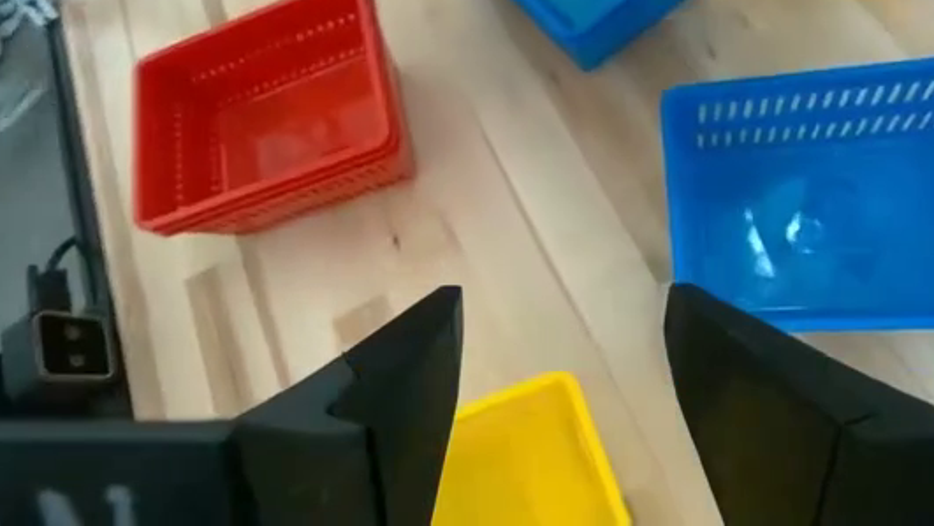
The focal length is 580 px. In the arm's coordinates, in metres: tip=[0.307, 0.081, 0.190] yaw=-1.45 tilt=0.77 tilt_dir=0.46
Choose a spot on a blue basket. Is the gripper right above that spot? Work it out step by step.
Blue basket: pixel (868, 180)
Spot straight below the gripper: (653, 381)
Gap right in the picture ≈ 0.113 m
Gap up in the picture ≈ 0.095 m
Picture right, in the arm's axes = (cos(yaw), sin(yaw)) = (cos(-1.45), sin(-1.45)) = (0.121, -0.993)
Picture up, in the arm's axes = (-sin(yaw), cos(yaw)) = (0.993, 0.121)
Move = gap right · picture right + gap up · picture up = 0.113 · (0.121, -0.993) + 0.095 · (0.993, 0.121) = (0.108, -0.101) m
Target = tip + move = (0.307, 0.081) + (0.108, -0.101) = (0.415, -0.020) m
Length of the move = √(0.108² + (-0.101)²) = 0.148 m
Lined up (within 0.02 m)? 0.148 ≥ 0.02, so no
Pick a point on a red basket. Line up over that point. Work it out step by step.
Red basket: pixel (269, 120)
Spot straight below the gripper: (653, 381)
Gap right in the picture ≈ -0.240 m
Gap up in the picture ≈ 0.172 m
Picture right, in the arm's axes = (cos(yaw), sin(yaw)) = (cos(-1.45), sin(-1.45)) = (0.121, -0.993)
Picture up, in the arm's axes = (-sin(yaw), cos(yaw)) = (0.993, 0.121)
Move = gap right · picture right + gap up · picture up = -0.240 · (0.121, -0.993) + 0.172 · (0.993, 0.121) = (0.142, 0.259) m
Target = tip + move = (0.307, 0.081) + (0.142, 0.259) = (0.449, 0.340) m
Length of the move = √(0.142² + 0.259²) = 0.295 m
Lined up before the move (within 0.02 m)? 0.295 ≥ 0.02, so no
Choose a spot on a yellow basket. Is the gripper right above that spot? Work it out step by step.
Yellow basket: pixel (528, 472)
Spot straight below the gripper: (653, 381)
Gap right in the picture ≈ -0.064 m
Gap up in the picture ≈ -0.044 m
Picture right, in the arm's axes = (cos(yaw), sin(yaw)) = (cos(-1.45), sin(-1.45)) = (0.121, -0.993)
Picture up, in the arm's axes = (-sin(yaw), cos(yaw)) = (0.993, 0.121)
Move = gap right · picture right + gap up · picture up = -0.064 · (0.121, -0.993) + (-0.044) · (0.993, 0.121) = (-0.051, 0.058) m
Target = tip + move = (0.307, 0.081) + (-0.051, 0.058) = (0.256, 0.139) m
Length of the move = √((-0.051)² + 0.058²) = 0.077 m
Lined up (within 0.02 m)? 0.077 ≥ 0.02, so no
